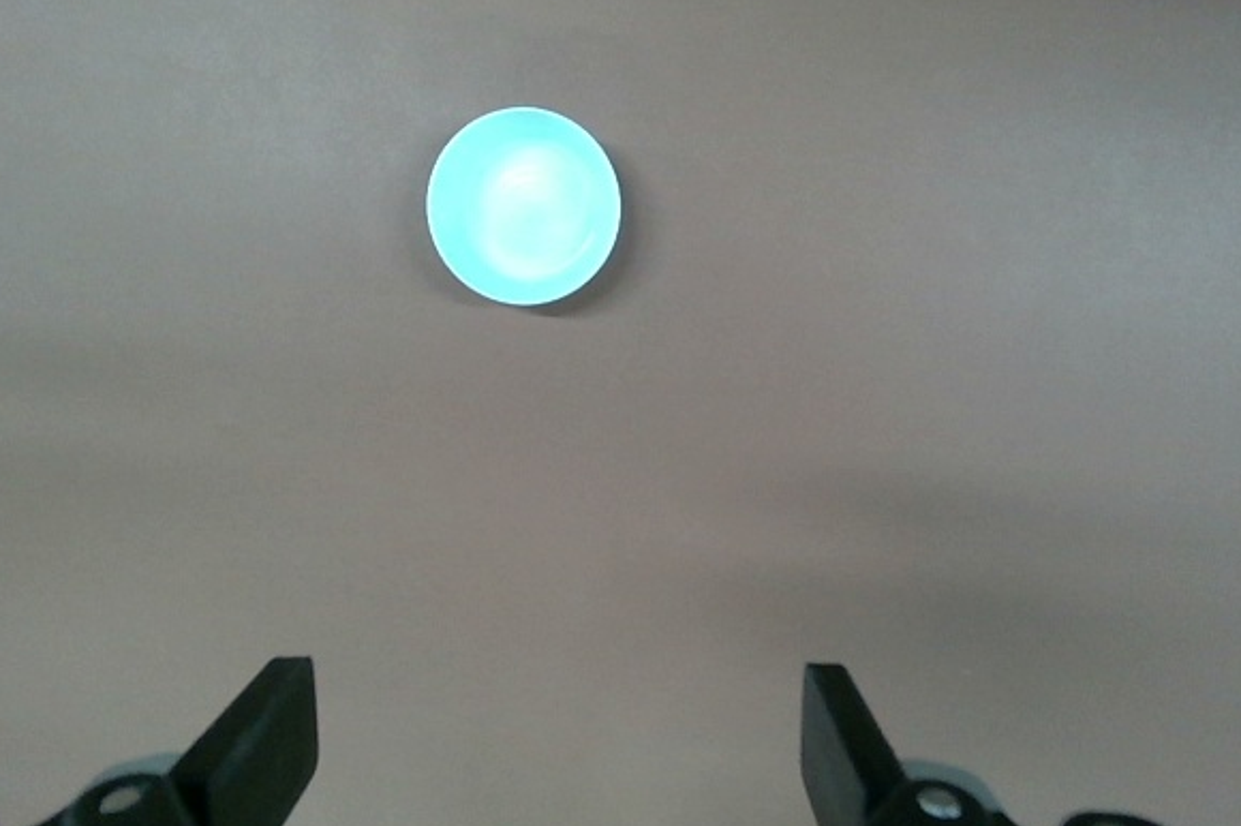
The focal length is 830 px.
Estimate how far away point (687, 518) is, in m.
0.579
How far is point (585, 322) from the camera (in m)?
0.562
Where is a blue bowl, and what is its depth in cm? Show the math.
Location: (523, 195)
Opposite edges: (523, 108), (523, 304)
Size in the image = 304 - 108 = 196 px
True size ≈ 12.4 cm
Distance from the camera = focal length · true size / size in the image = 830 · 12.4 / 196 = 52.5 cm
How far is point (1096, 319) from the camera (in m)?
0.553
